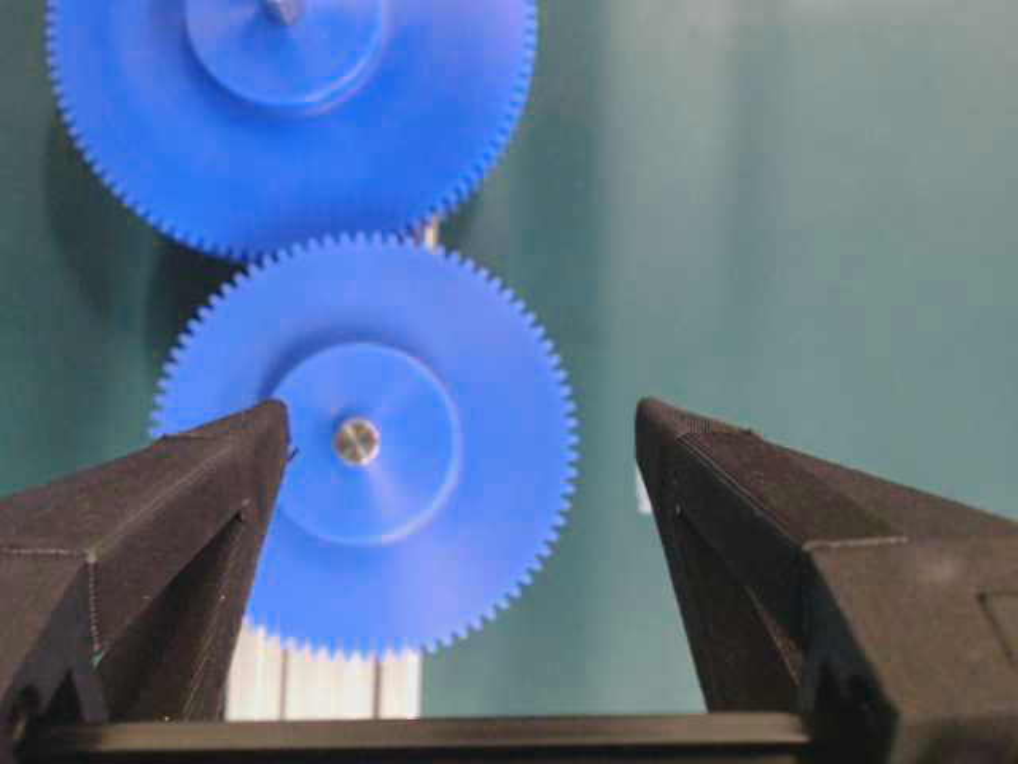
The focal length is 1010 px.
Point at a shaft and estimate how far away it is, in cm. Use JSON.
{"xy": [358, 441], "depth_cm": 27.3}
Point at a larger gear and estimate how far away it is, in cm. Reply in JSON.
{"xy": [145, 144], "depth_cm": 31.0}
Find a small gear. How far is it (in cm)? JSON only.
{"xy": [422, 564], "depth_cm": 28.3}
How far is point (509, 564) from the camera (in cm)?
28.4
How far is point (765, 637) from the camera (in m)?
0.129
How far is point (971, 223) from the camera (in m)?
0.361
